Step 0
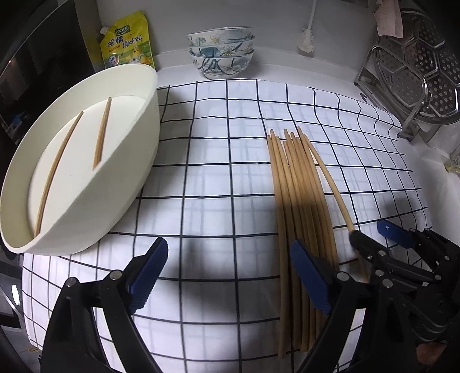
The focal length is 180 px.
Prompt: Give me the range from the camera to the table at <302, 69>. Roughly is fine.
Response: 13 inches

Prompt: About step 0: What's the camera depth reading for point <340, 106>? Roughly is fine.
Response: 9 inches

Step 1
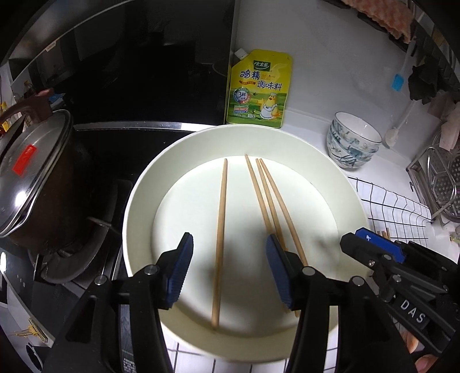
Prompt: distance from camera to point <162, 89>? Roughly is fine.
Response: 11 inches

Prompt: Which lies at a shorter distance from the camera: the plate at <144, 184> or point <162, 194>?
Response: the plate at <144, 184>

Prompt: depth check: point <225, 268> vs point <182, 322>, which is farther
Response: point <225, 268>

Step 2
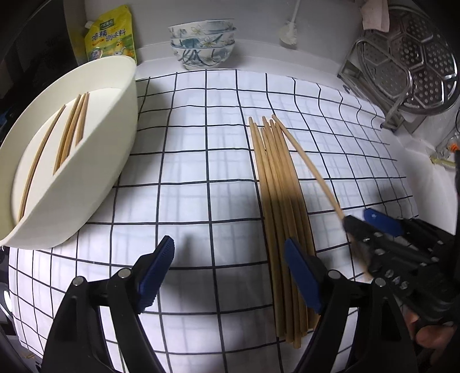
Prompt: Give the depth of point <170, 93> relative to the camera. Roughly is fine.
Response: 9 inches

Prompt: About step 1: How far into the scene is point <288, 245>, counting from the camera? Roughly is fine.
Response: 8 inches

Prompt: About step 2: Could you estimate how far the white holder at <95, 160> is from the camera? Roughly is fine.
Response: 4 inches

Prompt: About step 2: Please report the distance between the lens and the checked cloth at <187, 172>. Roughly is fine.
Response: 7 inches

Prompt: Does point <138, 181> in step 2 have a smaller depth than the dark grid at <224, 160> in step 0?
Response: yes

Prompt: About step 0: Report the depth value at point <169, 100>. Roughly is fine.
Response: 9 inches

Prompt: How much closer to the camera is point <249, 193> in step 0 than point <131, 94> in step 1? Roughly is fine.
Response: 5 inches

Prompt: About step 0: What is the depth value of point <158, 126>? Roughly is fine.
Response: 7 inches

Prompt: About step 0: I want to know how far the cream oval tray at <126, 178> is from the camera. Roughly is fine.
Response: 5 inches

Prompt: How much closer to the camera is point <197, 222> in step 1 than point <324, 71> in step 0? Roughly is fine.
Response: 5 inches

